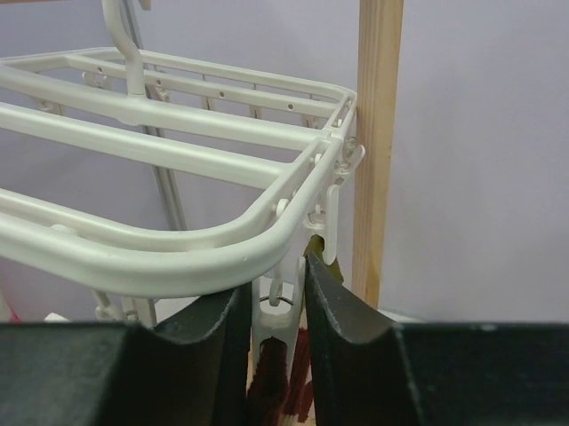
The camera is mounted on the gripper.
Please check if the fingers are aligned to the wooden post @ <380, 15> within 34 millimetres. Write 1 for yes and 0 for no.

0

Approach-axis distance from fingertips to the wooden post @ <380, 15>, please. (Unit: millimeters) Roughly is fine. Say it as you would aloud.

one hundred ninety-eight millimetres

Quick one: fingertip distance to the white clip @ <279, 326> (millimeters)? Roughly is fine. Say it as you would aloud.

twenty-six millimetres

